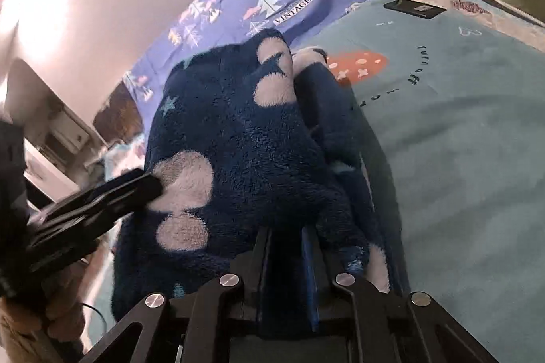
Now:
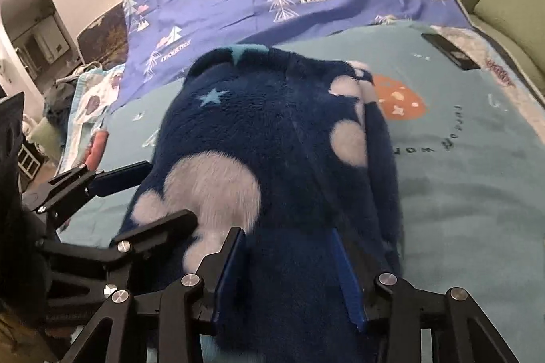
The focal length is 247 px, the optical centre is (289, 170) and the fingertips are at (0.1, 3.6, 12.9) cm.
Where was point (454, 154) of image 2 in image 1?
[422, 85]
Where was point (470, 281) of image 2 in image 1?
[469, 192]
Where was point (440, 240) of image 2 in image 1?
[421, 162]
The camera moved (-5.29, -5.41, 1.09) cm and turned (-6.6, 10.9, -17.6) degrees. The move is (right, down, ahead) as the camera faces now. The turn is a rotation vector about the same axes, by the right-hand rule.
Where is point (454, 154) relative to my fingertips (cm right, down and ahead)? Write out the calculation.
Match in image 1: (422, 85)
Lens distortion: too large to triangulate
Estimated depth: about 20.7 cm
Right of the camera: about 16.4 cm
Down from the camera: about -1.6 cm
Offset = (right, down, depth) - fingertips = (16.4, -1.6, 20.7) - (0.1, 3.6, 12.9) = (16.3, -5.2, 7.8) cm
Between the fingers? no
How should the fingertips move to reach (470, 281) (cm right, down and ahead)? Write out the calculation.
Match in image 1: (469, 192)
Lens distortion: too large to triangulate
Estimated depth: about 13.2 cm
Right of the camera: about 13.3 cm
Down from the camera: about 8.2 cm
Offset = (right, down, depth) - fingertips = (13.3, 8.2, 13.2) - (0.1, 3.6, 12.9) = (13.2, 4.6, 0.3) cm
Between the fingers? no
